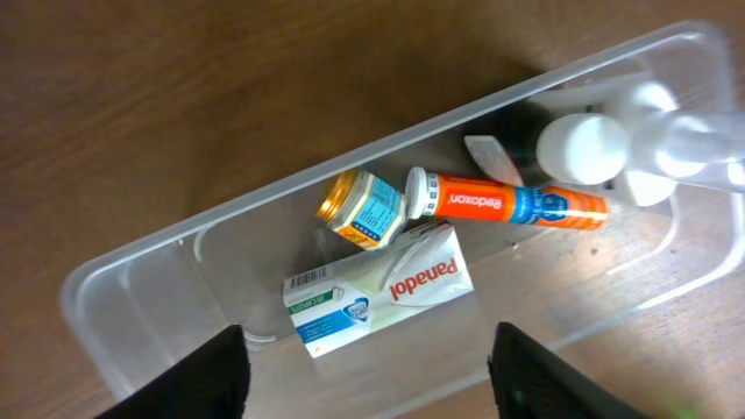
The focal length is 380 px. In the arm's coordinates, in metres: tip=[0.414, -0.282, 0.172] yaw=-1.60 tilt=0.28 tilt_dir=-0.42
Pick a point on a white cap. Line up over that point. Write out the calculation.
White cap: at (583, 140)
Spot straight below the gripper: (346, 221)
Offset right in the image ≈ 0.095 m
Offset up in the image ≈ 0.052 m
Image right, in the arm's axes = (cos(yaw), sin(yaw)) = (cos(-1.60), sin(-1.60)) = (-0.029, -1.000)
Image up, in the arm's axes = (-sin(yaw), cos(yaw)) = (1.000, -0.029)
Move = offset right × image right + offset up × image up = 0.095 × (-0.029, -1.000) + 0.052 × (1.000, -0.029) = (0.049, -0.097) m
Target = tip + move = (0.414, -0.282) + (0.049, -0.097) = (0.463, -0.379) m
Length of the move = √(0.049² + (-0.097)²) = 0.109 m
Lined up before moving (within 0.02 m)? 0.109 ≥ 0.02, so no
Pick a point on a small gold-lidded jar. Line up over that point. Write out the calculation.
Small gold-lidded jar: at (363, 204)
Spot straight below the gripper: (346, 221)
Offset right in the image ≈ 0.011 m
Offset up in the image ≈ 0.011 m
Image right, in the arm's axes = (cos(yaw), sin(yaw)) = (cos(-1.60), sin(-1.60)) = (-0.029, -1.000)
Image up, in the arm's axes = (-sin(yaw), cos(yaw)) = (1.000, -0.029)
Move = offset right × image right + offset up × image up = 0.011 × (-0.029, -1.000) + 0.011 × (1.000, -0.029) = (0.011, -0.011) m
Target = tip + move = (0.414, -0.282) + (0.011, -0.011) = (0.425, -0.293) m
Length of the move = √(0.011² + (-0.011)²) = 0.016 m
Lined up before moving (within 0.02 m)? 0.016 < 0.02, so yes
